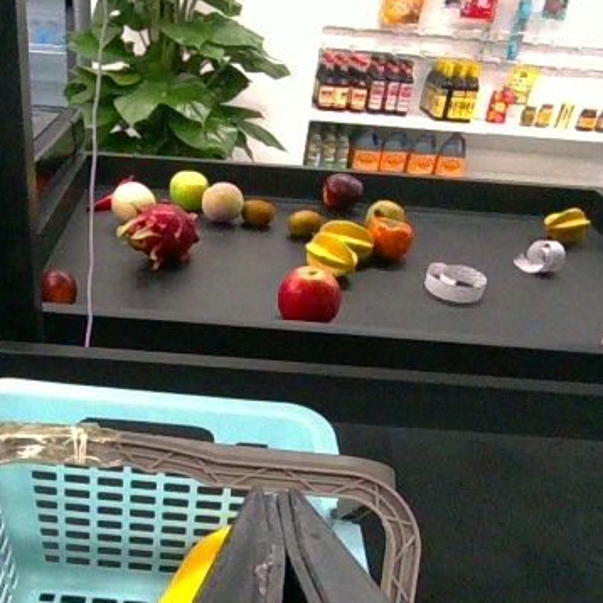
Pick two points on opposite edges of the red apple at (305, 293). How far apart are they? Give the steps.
Real size ≈ 9.5 cm
Endpoints: (278, 293), (341, 293)
Size in the image = 341 - 278 = 63 px
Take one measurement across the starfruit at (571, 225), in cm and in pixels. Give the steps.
Real size ≈ 9.0 cm
Endpoints: (548, 232), (589, 221)
Size in the image = sqrt((589 - 548)^2 + (232 - 221)^2) = 42 px
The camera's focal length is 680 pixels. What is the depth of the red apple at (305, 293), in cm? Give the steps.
Depth = focal length * real size / size in the image = 680 * 9.5 / 63 = 102.5 cm
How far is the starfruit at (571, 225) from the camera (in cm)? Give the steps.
Depth = focal length * real size / size in the image = 680 * 9.0 / 42 = 145.7 cm
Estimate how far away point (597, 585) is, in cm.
66.3
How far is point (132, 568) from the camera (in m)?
0.608
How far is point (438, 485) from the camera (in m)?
0.761
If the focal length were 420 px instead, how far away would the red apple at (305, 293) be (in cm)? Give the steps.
Depth = focal length * real size / size in the image = 420 * 9.5 / 63 = 63.3 cm
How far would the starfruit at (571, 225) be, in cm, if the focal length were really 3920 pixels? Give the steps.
Depth = focal length * real size / size in the image = 3920 * 9.0 / 42 = 840.0 cm
